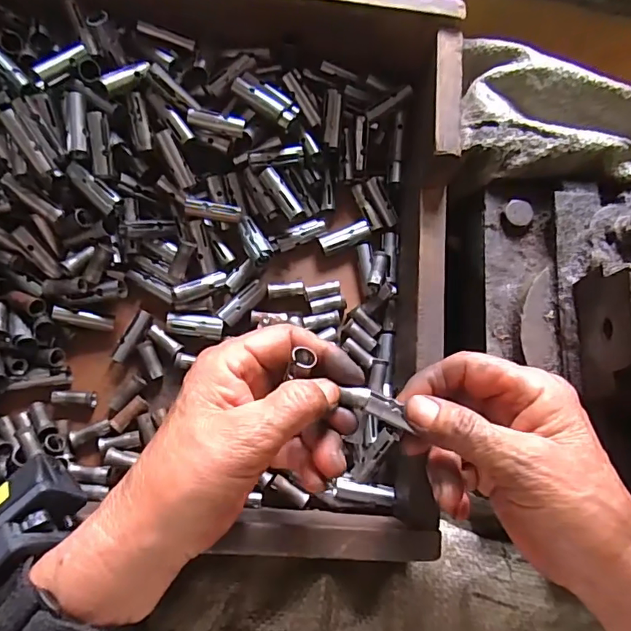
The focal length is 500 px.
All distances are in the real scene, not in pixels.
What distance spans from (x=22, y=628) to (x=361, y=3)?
1.199 feet

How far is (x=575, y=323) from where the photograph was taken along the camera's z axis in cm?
30.2

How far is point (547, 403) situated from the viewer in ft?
0.75

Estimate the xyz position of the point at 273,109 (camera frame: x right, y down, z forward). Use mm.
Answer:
(-27, -132, 319)

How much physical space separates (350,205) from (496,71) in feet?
0.46

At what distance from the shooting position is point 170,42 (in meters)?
0.33

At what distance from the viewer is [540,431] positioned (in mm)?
226

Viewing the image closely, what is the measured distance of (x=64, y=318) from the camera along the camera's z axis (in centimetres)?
31.6

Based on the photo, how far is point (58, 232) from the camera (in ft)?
1.03

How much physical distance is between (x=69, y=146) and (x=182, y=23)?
111 millimetres

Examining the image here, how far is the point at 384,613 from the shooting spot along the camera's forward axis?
1.015ft

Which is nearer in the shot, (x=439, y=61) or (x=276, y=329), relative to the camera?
(x=276, y=329)

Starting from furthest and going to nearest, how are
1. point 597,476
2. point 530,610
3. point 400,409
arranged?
point 530,610
point 400,409
point 597,476

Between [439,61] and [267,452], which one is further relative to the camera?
[439,61]

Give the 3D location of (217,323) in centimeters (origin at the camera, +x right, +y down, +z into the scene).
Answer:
(-6.5, 0.6, 32.9)

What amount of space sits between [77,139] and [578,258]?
1.035ft

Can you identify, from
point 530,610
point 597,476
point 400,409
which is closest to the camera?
point 597,476

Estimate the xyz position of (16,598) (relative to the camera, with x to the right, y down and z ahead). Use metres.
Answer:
(-0.119, 0.113, 0.199)

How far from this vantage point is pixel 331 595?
1.027ft

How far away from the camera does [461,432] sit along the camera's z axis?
22.6 cm

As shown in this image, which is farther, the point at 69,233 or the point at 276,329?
the point at 69,233

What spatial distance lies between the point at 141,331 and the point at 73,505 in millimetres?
119

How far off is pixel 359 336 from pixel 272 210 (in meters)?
0.10
